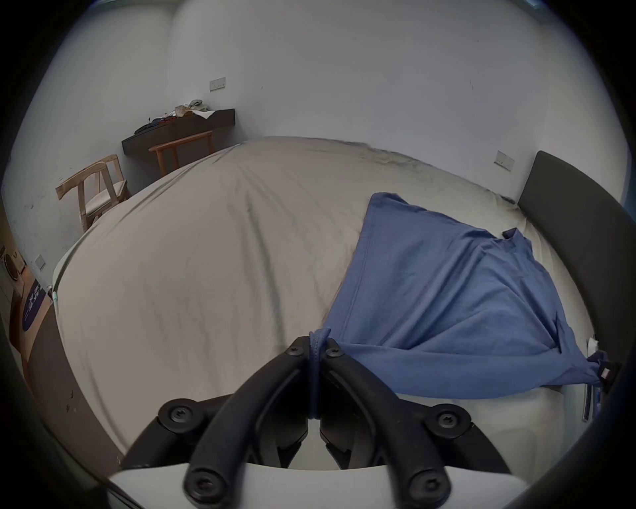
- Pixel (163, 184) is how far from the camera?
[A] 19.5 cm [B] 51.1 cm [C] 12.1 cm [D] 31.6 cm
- B
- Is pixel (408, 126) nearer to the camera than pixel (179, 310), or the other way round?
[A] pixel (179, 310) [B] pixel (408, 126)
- A
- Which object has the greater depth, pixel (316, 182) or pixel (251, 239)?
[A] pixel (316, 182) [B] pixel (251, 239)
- A
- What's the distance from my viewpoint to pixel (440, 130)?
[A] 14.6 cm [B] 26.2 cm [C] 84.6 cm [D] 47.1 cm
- C
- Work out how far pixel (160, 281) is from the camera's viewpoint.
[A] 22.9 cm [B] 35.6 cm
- A
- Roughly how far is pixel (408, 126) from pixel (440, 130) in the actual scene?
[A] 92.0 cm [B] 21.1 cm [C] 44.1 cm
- B
